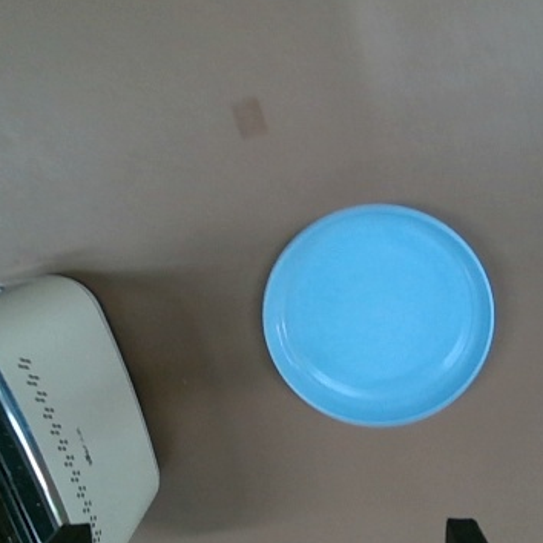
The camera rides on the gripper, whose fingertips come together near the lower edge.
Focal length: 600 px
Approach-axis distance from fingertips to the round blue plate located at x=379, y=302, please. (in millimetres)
367 mm
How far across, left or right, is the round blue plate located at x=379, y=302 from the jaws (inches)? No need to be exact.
Right: 3 in
